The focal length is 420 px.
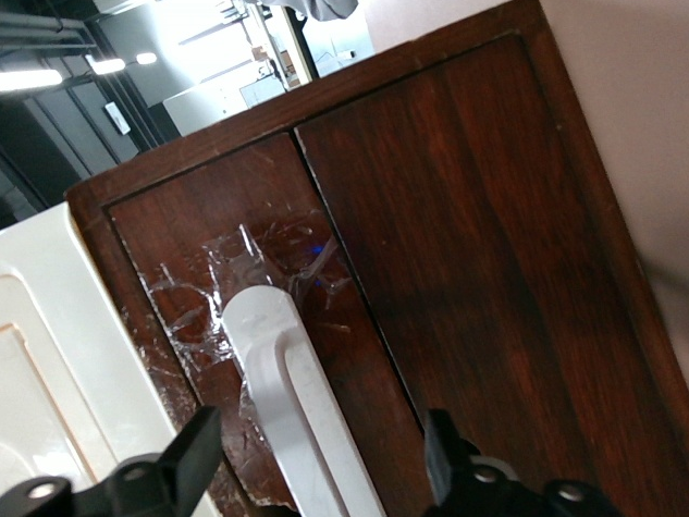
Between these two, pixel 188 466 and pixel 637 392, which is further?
pixel 637 392

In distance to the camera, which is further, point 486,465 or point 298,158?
point 298,158

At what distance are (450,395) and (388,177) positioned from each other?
98 millimetres

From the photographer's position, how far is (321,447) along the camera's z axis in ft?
0.516

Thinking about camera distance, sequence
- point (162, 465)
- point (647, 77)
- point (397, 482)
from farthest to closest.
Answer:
point (397, 482) → point (647, 77) → point (162, 465)

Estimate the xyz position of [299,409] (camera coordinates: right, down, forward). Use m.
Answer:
(-0.016, 0.055, 0.153)

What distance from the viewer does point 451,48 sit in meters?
0.174

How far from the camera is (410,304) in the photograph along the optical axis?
0.179 m

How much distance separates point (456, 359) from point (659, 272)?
0.093 metres

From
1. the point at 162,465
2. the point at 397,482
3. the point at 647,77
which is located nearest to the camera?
the point at 162,465

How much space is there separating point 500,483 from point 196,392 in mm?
127

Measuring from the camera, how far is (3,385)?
17.7 centimetres

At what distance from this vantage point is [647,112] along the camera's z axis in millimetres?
150

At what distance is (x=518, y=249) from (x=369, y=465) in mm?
114

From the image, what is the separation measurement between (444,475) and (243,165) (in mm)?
134

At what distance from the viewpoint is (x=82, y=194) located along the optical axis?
6.80 inches

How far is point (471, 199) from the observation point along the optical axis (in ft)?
0.582

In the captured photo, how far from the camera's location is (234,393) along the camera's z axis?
0.588ft

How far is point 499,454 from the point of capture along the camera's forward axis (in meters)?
0.186

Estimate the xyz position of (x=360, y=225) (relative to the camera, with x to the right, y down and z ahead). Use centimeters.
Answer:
(0.7, -1.4, 17.6)

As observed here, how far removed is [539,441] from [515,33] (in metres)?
0.178

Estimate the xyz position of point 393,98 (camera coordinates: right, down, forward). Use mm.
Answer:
(20, -66, 174)

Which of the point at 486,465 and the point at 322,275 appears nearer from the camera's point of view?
the point at 486,465
